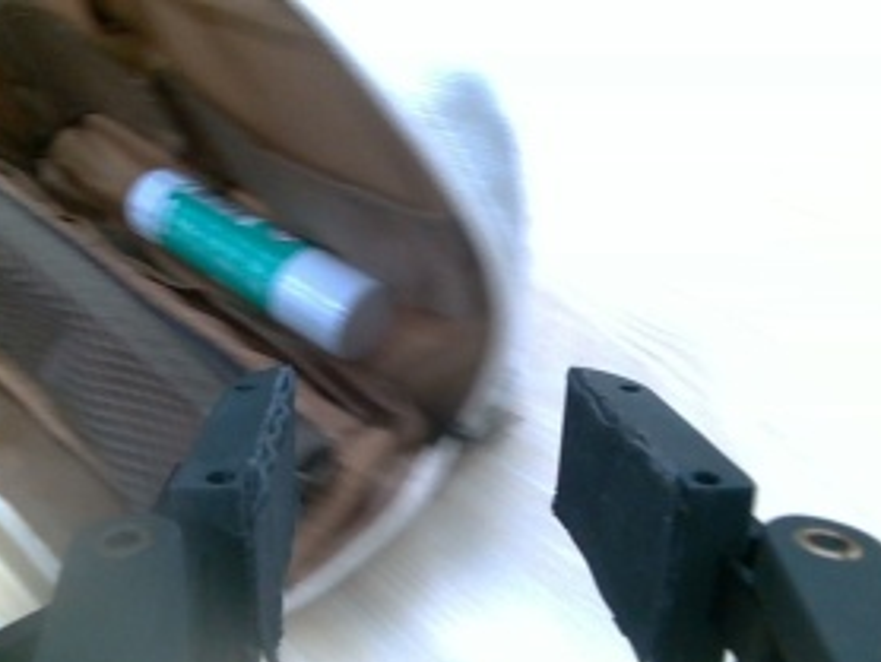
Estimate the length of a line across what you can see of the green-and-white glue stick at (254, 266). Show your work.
Real size ≈ 2.1 cm
Opposite edges: (240, 292), (275, 228)
Size in the image = √((275 − 240)² + (292 − 228)²) = 73 px
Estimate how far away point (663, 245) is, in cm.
24.3
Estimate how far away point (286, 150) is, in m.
0.17
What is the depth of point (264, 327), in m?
0.18
